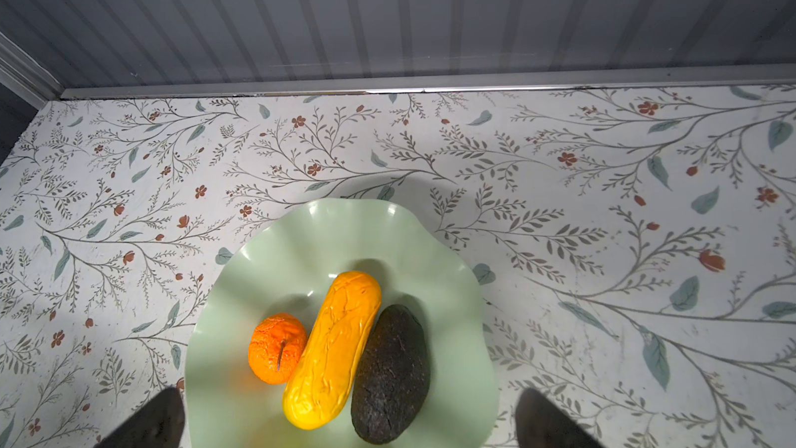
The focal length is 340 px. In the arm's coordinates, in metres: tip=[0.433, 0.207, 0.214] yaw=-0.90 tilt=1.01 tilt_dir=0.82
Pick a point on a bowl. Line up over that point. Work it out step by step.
Bowl: pixel (459, 261)
Spot straight below the gripper: (400, 416)
Offset right in the picture ≈ 0.051 m
Offset up in the picture ≈ 0.091 m
Picture right, in the arm's axes = (cos(yaw), sin(yaw)) = (cos(-0.90), sin(-0.90)) = (0.622, -0.783)
Picture up, in the arm's axes = (-sin(yaw), cos(yaw)) = (0.783, 0.622)
Move = offset right · picture right + offset up · picture up = 0.051 · (0.622, -0.783) + 0.091 · (0.783, 0.622) = (0.103, 0.017) m
New position = tip + move = (0.433, 0.207) + (0.103, 0.017) = (0.536, 0.224) m
Distance to move = √(0.103² + 0.017²) = 0.104 m
Already lined up (within 0.02 m)? 0.104 ≥ 0.02, so no
